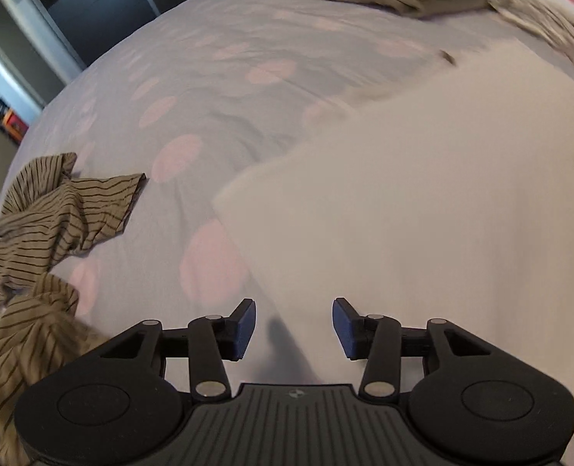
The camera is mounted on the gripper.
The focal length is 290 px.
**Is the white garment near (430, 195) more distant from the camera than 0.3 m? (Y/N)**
N.

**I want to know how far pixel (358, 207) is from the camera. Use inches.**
I'd say 7.8 in.

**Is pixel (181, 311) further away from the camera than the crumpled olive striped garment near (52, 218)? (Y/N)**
N.

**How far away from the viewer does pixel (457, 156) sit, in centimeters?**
I'd say 20.4 cm.

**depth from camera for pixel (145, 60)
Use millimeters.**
Looks like 579 mm.

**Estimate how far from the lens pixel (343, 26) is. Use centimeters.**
Looks like 37.8 cm.

